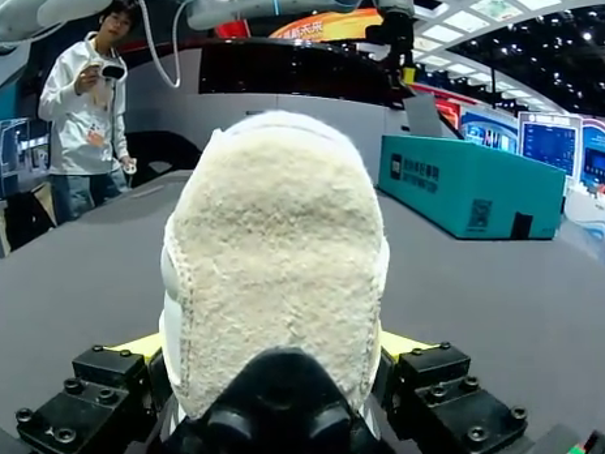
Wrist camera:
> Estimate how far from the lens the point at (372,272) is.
0.068 meters
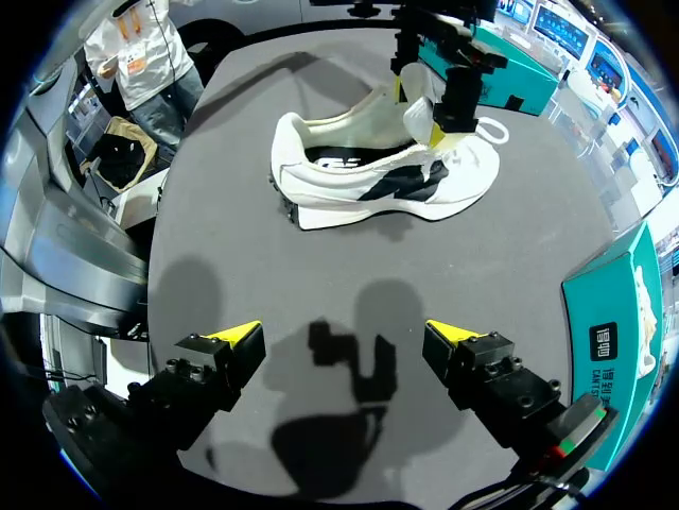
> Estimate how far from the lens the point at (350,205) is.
0.240 meters
